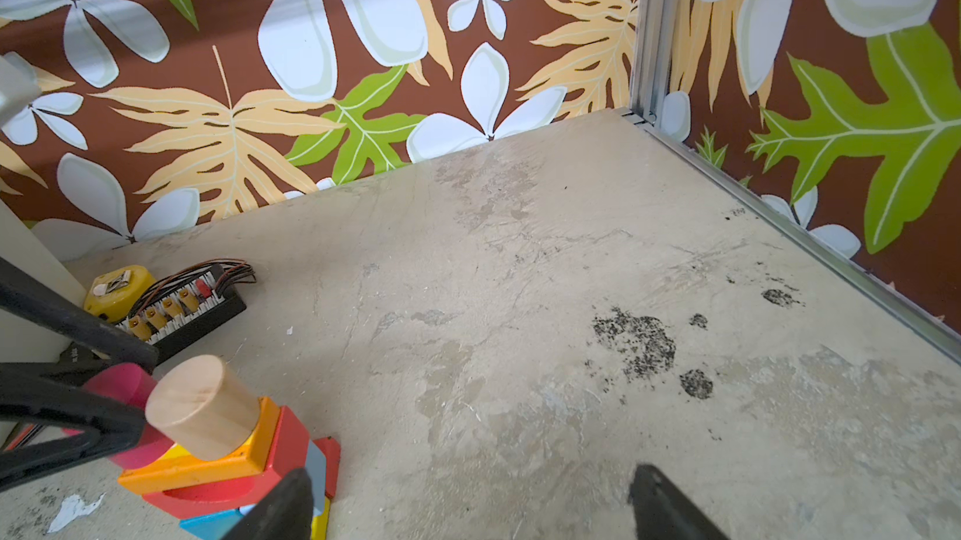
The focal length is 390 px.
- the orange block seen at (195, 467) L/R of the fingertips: left
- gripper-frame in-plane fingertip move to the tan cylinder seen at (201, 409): 0.098 m left / 0.024 m down
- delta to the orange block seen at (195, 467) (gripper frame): 0.112 m left / 0.056 m down / 0.050 m forward
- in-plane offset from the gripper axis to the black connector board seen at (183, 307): 0.259 m left / 0.108 m down
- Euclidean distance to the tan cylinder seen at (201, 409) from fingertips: 0.112 m
